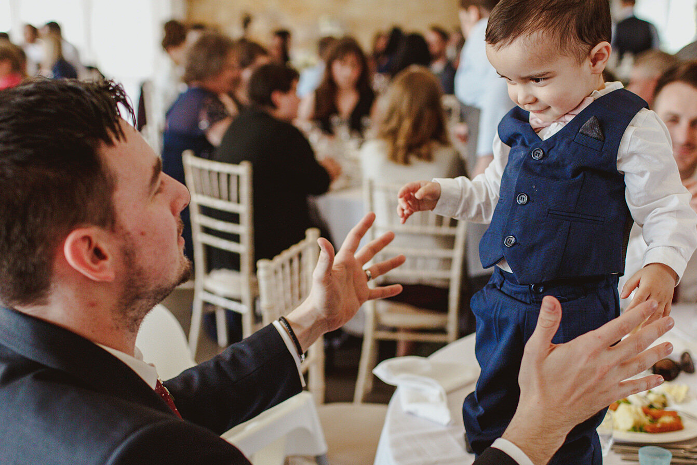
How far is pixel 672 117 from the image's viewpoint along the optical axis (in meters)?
2.11

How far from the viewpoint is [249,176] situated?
3.31 meters

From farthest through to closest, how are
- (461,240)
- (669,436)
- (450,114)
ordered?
(450,114) → (461,240) → (669,436)

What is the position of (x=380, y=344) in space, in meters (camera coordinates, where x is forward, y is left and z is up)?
(4.08, -0.18, -0.63)

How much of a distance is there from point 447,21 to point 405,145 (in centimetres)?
900

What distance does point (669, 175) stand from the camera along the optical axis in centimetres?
93

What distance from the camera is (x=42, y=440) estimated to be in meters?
0.68

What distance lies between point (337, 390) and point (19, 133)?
2869mm

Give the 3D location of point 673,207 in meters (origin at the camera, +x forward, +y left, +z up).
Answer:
(0.92, -0.42, 0.03)

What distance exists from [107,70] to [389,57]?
5.41 m

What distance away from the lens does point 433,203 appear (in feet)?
3.62

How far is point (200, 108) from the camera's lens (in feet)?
14.0

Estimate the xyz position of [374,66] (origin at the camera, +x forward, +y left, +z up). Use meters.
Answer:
(9.03, -0.32, 2.04)

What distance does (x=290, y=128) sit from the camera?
11.8ft

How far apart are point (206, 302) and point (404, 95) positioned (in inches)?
66.6

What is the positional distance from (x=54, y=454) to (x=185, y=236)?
13.3 feet

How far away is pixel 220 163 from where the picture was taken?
348 centimetres

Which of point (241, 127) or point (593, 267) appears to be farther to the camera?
point (241, 127)

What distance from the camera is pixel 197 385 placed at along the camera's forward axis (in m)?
1.15

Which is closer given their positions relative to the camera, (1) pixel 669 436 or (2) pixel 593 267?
(2) pixel 593 267

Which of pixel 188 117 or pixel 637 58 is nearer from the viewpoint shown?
pixel 637 58

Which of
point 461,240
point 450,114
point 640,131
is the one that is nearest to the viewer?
point 640,131

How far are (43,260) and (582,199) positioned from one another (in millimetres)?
667
